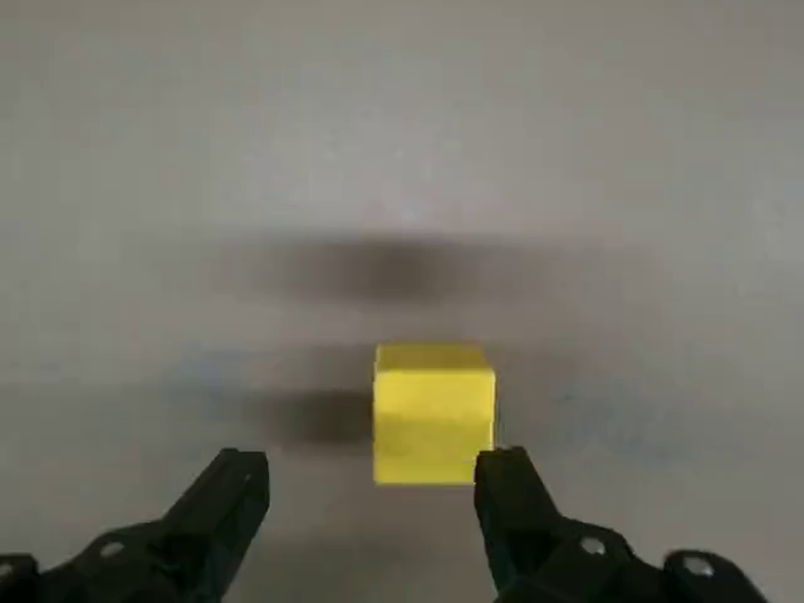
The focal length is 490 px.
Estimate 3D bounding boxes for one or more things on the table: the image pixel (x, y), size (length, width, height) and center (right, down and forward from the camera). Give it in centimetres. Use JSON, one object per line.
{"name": "yellow cube", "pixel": [434, 405], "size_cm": [5.1, 4.9, 4.9], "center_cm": [1.3, 4.7, 22.3]}

